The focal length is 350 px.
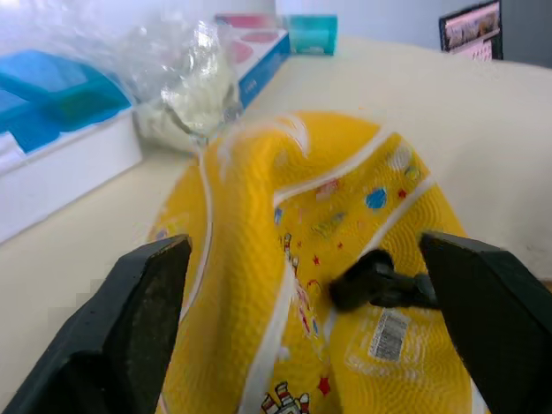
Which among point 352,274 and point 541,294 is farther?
point 352,274

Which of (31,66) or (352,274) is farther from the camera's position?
(31,66)

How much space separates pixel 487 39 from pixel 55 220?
3.490ft

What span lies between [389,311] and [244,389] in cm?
9.9

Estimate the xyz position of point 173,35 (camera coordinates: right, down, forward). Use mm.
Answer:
(-112, -188, 377)

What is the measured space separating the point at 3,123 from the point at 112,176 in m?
0.10

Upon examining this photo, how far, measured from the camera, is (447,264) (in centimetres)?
8.9

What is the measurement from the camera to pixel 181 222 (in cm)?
13.4

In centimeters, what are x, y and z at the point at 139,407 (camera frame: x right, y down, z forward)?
(-2.6, 3.8, 6.4)

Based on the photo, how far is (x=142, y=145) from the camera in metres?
0.38

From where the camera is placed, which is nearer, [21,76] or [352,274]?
[352,274]

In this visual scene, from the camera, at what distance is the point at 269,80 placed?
1.776ft

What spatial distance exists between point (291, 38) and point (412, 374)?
59.9 cm

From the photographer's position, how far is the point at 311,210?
0.14 m

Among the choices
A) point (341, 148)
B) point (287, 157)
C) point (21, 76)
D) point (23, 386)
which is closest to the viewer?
point (23, 386)

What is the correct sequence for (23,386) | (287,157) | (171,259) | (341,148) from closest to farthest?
(23,386) < (171,259) < (287,157) < (341,148)

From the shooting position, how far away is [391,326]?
158mm

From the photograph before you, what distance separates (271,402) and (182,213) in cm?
7.6

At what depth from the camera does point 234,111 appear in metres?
0.41

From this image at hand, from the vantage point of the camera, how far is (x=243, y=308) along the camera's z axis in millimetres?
90

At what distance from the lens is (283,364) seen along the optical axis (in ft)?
0.29

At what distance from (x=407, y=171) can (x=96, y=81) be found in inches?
11.55

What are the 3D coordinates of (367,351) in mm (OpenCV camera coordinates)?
(40, 63, 150)
